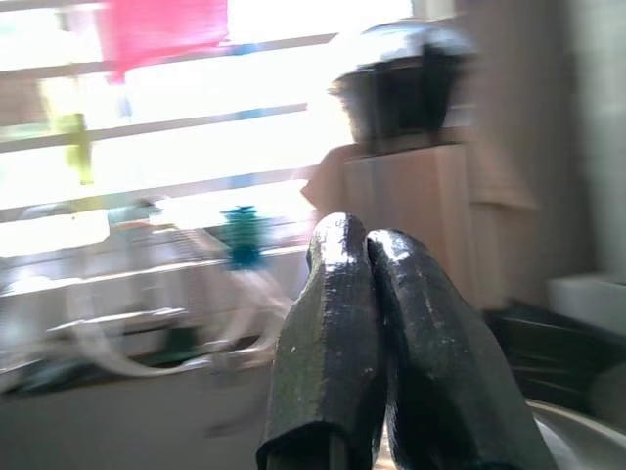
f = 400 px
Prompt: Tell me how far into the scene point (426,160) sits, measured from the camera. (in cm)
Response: 41.7 cm

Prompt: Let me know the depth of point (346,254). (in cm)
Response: 7.6 cm

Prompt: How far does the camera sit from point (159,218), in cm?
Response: 60.7 cm

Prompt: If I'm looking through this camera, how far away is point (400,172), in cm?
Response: 42.3 cm

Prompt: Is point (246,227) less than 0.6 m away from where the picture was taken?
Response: Yes

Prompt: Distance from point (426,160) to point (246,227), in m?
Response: 0.224 m

